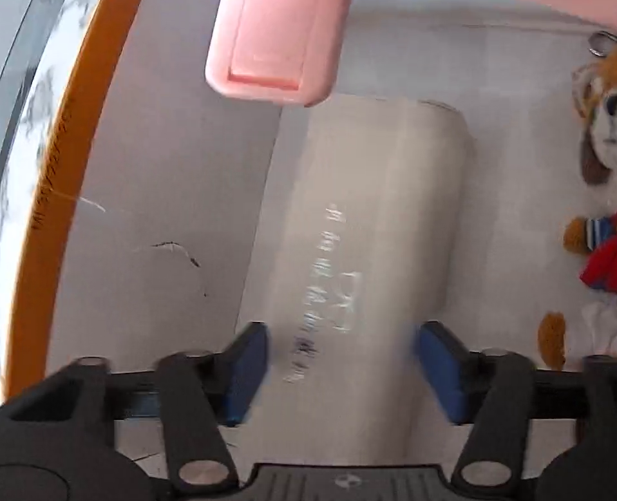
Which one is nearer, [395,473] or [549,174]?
[395,473]

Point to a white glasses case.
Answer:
(371,239)

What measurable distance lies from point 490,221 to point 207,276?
10.1cm

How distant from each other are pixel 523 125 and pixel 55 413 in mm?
148

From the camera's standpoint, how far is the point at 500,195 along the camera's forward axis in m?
0.139

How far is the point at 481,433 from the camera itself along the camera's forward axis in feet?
0.233

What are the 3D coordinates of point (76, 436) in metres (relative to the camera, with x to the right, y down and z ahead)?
(-0.038, 0.030, 0.067)

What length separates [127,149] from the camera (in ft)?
0.463

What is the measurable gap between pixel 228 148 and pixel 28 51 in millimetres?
1403

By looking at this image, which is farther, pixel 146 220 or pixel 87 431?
pixel 146 220

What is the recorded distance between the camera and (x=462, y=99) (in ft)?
0.487

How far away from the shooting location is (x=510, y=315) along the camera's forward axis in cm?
13.3

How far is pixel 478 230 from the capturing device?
0.141m

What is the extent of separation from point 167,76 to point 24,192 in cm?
19.0

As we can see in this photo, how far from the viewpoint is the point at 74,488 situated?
5.6 cm

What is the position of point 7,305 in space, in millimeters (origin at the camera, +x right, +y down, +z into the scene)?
(-196, 38, 267)

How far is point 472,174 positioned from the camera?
14.4cm

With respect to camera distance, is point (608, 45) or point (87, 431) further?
point (608, 45)
